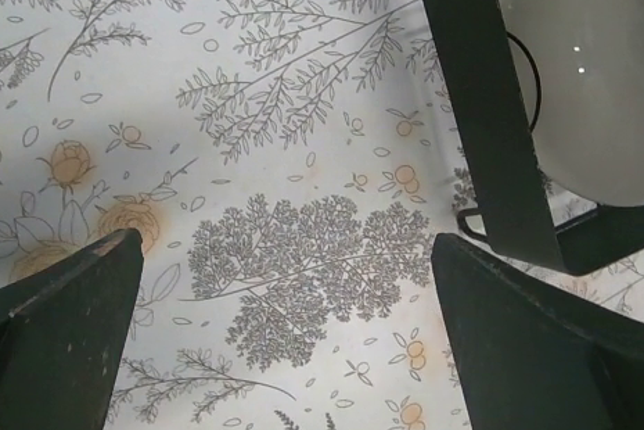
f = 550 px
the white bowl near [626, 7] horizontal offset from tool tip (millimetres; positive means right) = 133
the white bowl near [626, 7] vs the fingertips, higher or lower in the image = higher
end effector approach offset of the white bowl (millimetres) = 107
